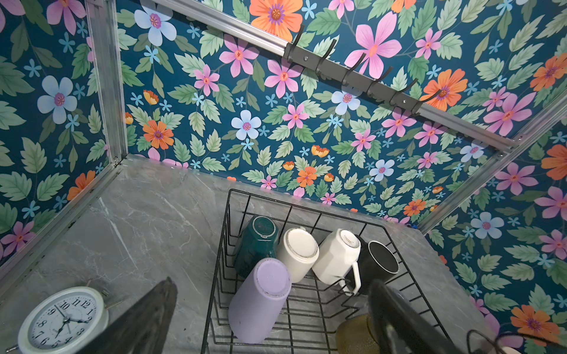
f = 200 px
**Question:** Pushed sideways the short way to the frame's border, which border does the black mug hit, left or right? Format: JSON
**Answer:** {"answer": "right"}

**Question:** Adding atmospheric haze in post, where far objects fade toward gray, which of the black mug or the lilac tumbler would fade more toward gray? Format: JSON
**Answer:** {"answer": "the black mug"}

**Question:** To shift a zoomed-in viewing window from the lilac tumbler over to the black mug, would the window move left or right? Format: JSON
**Answer:** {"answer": "right"}

